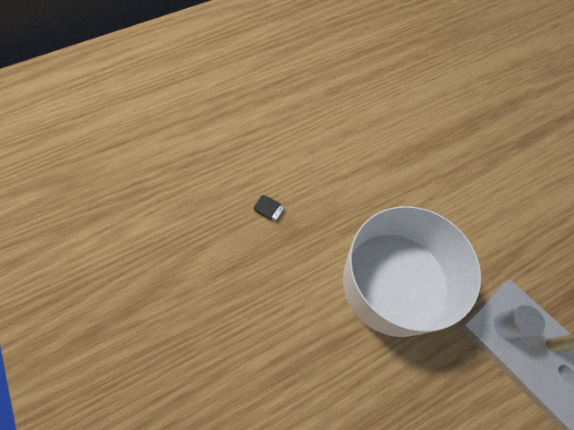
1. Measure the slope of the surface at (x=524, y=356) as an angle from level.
approx. 0°
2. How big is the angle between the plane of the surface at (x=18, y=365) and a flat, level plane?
approx. 0°
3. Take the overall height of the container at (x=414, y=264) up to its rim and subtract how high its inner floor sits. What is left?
approx. 7.5 cm
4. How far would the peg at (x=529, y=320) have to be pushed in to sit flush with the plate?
approx. 4.2 cm
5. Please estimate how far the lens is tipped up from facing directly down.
approx. 25°
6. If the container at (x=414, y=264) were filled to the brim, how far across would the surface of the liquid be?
approx. 13.5 cm
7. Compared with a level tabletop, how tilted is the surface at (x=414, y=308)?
approx. 0°
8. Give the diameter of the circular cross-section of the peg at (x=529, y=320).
approx. 3.2 cm
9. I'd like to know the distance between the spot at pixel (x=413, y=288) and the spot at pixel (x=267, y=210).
approx. 21.1 cm
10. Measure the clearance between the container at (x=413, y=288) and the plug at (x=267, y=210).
approx. 10.6 cm
